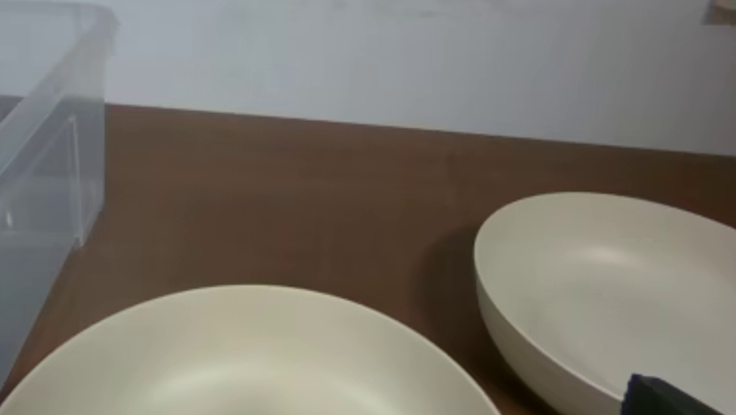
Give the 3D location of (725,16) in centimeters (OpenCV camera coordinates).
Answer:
(31.8, -17.2, 59.8)

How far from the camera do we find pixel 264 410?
1.020 ft

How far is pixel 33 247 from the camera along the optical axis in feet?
1.038

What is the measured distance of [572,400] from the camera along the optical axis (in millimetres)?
304

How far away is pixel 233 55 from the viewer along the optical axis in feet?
1.941

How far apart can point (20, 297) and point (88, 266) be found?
7.8 cm

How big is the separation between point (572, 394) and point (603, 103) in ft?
1.331

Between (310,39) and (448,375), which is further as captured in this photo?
(310,39)

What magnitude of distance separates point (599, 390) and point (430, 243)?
19.1 cm

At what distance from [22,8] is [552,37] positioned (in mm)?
452

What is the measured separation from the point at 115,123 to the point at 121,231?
0.617 feet

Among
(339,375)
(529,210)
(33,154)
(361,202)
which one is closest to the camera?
(33,154)

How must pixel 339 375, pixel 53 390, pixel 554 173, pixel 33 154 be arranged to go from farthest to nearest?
pixel 554 173, pixel 339 375, pixel 33 154, pixel 53 390

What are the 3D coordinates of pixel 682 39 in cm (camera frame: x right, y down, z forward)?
(28.6, -15.5, 60.8)

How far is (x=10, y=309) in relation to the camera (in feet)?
0.967

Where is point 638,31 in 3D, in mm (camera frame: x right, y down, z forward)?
(245, -161, 602)

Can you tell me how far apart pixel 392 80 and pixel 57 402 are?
0.442 m

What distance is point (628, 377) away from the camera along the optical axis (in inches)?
14.46

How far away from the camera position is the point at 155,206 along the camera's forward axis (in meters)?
0.454

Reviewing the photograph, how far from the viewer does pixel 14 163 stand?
0.872 ft

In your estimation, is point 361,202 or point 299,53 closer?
point 361,202

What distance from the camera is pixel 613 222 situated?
17.47 inches
